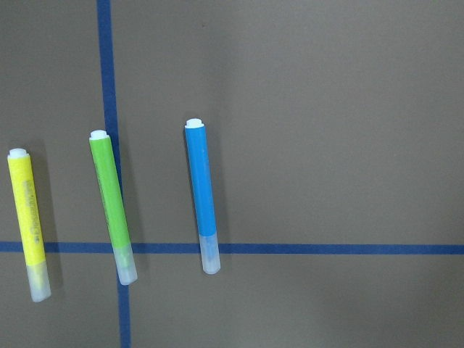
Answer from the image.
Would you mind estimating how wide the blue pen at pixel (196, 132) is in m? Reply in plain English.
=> About 0.015 m across.
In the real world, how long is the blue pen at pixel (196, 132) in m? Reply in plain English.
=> Maybe 0.134 m.
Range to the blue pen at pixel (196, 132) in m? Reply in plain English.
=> About 0.260 m.
